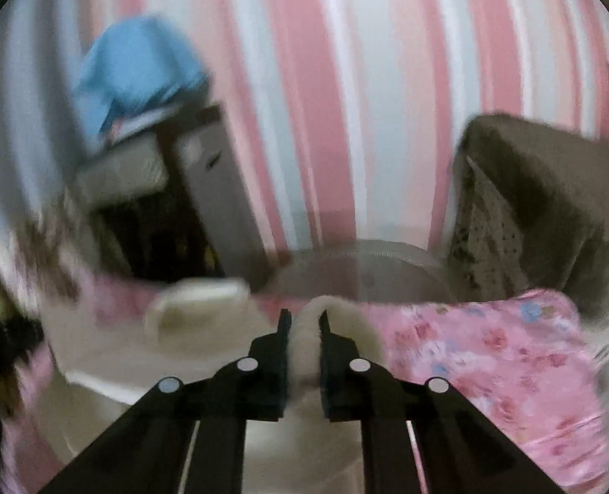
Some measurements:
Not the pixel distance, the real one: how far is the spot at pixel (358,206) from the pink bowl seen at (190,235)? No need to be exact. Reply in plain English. I can't find the pink bowl in this picture.
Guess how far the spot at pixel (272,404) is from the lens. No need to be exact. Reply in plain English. Approximately 6 cm.
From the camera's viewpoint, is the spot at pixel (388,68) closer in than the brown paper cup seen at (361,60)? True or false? I can't tell, because I don't see any brown paper cup.
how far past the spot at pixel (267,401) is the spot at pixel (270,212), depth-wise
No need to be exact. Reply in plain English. My estimate is 75 cm.
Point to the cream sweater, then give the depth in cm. (305,350), 9 cm
